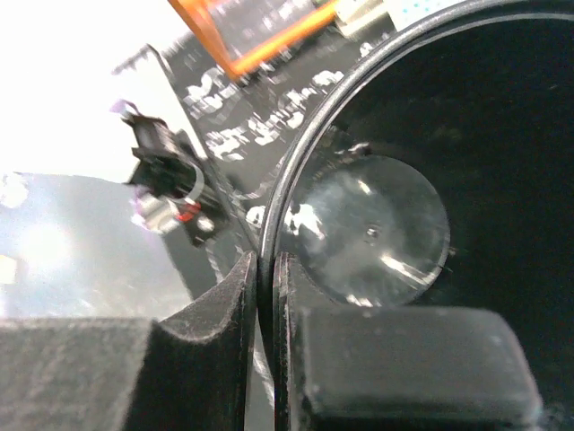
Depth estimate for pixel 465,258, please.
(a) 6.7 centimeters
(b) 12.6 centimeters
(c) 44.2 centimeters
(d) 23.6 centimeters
(d)
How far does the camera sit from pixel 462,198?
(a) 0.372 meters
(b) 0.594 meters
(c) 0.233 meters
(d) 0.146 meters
(c)
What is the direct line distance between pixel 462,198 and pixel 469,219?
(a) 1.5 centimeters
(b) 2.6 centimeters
(a)
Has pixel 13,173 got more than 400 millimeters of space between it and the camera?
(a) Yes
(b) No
(a)
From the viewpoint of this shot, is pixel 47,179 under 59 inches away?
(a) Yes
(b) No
(a)
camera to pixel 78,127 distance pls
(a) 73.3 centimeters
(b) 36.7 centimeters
(b)
